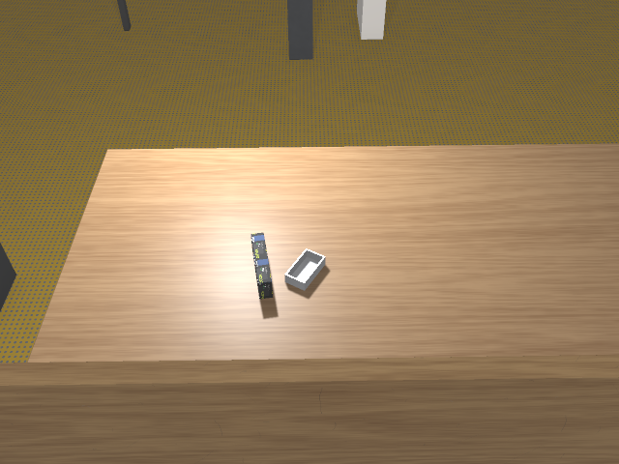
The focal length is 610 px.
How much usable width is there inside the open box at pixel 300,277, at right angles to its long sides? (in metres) 0.04
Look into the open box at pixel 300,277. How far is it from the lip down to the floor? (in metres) 0.02
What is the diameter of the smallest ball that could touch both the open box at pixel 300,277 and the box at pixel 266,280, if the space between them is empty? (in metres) 0.03
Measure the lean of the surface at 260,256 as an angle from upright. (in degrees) 90
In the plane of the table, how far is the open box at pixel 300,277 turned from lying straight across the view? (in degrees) 59
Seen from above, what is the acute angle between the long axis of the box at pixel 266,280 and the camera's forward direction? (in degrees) 9
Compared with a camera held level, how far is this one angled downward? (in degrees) 44
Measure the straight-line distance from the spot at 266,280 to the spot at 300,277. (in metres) 0.08
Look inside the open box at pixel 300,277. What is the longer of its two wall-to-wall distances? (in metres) 0.07
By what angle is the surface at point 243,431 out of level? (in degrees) 90
